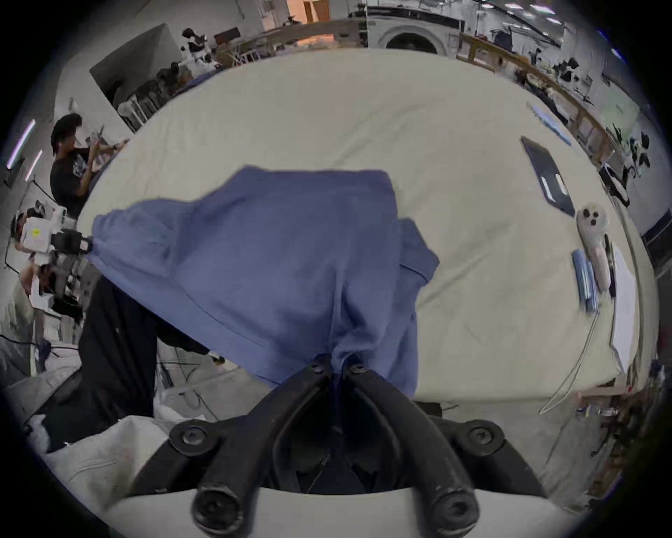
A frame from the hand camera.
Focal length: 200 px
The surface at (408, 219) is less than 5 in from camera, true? No.
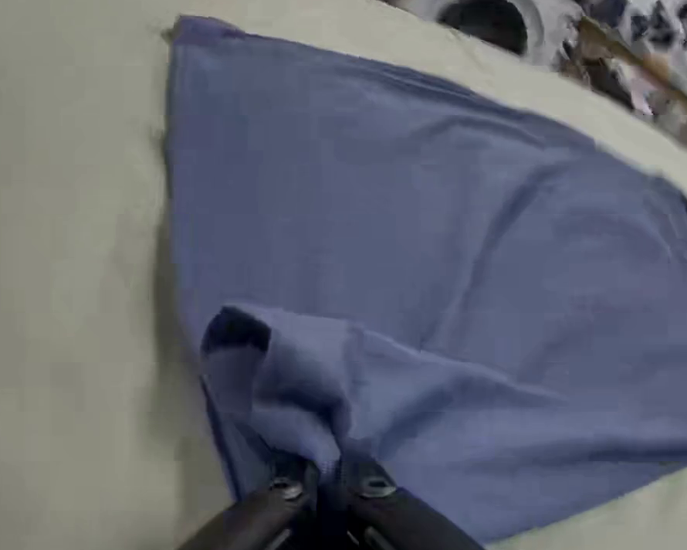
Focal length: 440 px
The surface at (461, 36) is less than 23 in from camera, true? No.
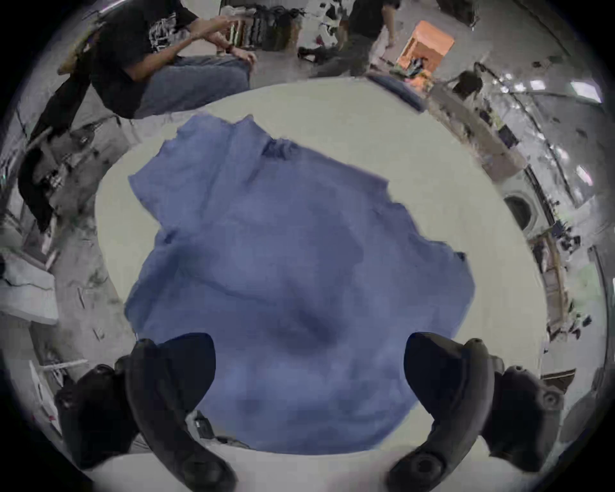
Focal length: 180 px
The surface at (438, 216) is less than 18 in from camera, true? Yes.
